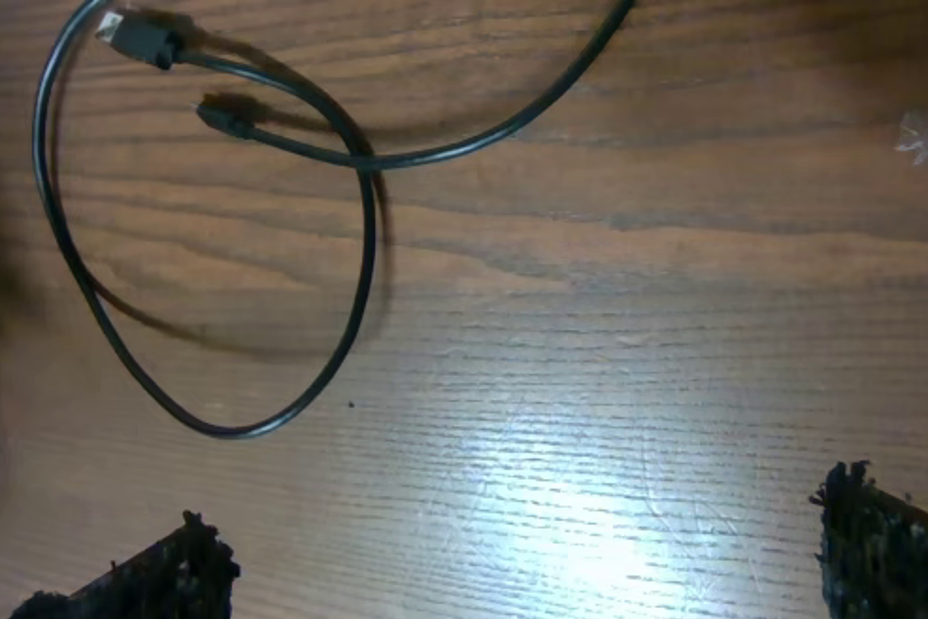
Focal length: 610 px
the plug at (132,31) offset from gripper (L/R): Left by 142 mm
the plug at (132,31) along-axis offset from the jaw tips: 186 mm
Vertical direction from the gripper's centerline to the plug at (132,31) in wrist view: Up
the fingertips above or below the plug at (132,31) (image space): Below
